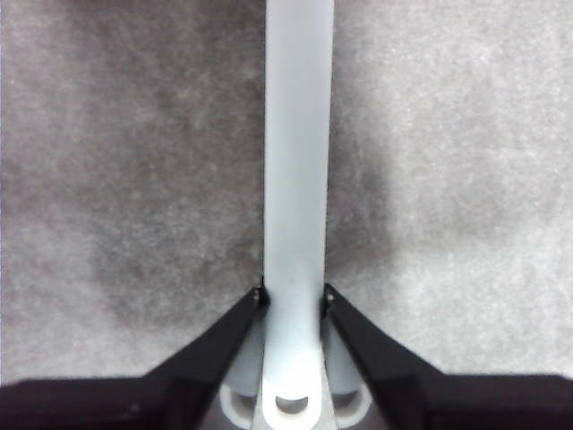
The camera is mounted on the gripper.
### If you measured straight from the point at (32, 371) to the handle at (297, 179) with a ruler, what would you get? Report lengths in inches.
about 4 in

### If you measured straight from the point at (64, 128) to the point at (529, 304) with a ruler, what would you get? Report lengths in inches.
about 7 in

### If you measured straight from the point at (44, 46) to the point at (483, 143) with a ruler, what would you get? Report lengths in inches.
about 6 in

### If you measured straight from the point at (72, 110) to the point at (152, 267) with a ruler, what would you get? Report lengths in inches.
about 2 in

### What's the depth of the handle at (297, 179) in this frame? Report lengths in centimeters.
about 11 cm

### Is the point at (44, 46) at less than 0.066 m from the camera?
no

